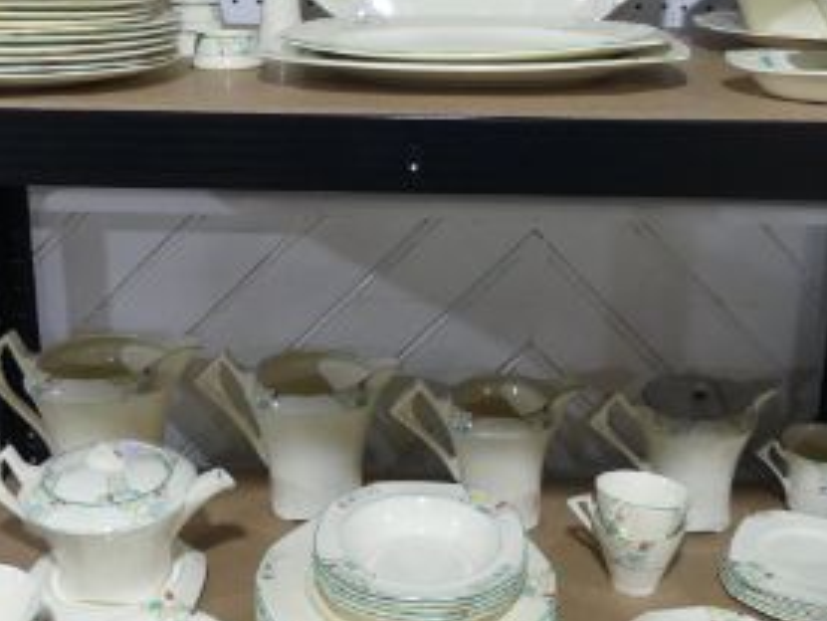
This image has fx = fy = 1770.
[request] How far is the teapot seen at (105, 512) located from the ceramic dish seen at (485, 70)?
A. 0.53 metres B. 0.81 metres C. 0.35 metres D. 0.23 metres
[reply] A. 0.53 metres
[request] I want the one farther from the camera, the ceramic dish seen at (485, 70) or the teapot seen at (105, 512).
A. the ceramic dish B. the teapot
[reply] B. the teapot
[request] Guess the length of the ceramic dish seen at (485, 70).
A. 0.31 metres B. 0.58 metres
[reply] A. 0.31 metres
